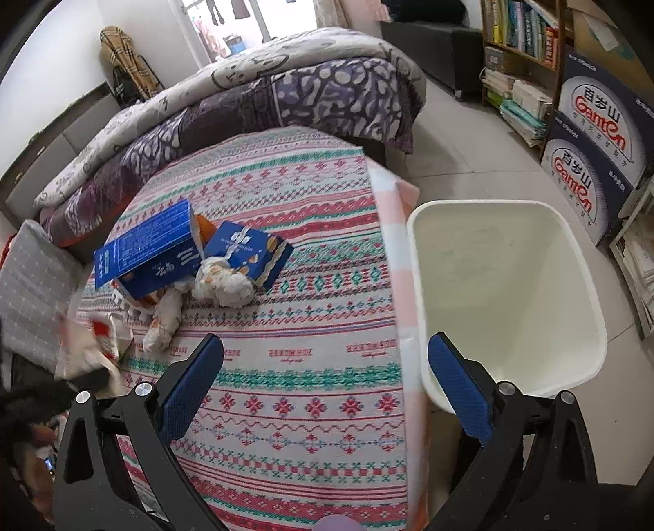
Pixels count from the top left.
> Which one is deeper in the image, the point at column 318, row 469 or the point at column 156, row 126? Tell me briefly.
The point at column 156, row 126.
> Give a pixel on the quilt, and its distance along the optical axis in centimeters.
column 285, row 90, 44.6 cm
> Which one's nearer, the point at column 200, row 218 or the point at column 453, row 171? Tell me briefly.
the point at column 200, row 218
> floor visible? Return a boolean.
True
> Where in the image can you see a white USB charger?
I can't see the white USB charger here.
